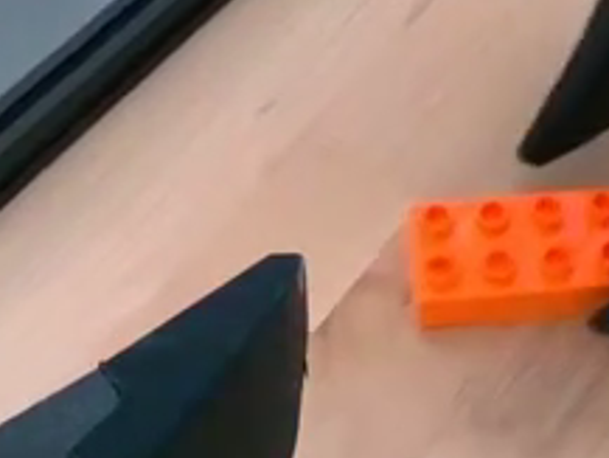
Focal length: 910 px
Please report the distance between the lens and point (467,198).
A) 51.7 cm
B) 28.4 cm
B)
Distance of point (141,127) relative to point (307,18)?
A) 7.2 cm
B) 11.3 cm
A)
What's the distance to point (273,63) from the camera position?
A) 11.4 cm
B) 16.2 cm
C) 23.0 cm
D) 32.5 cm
D)
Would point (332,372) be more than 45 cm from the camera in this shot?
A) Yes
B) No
B)
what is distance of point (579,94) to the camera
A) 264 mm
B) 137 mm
A)
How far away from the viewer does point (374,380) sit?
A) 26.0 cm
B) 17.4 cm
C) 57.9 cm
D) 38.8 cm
A)
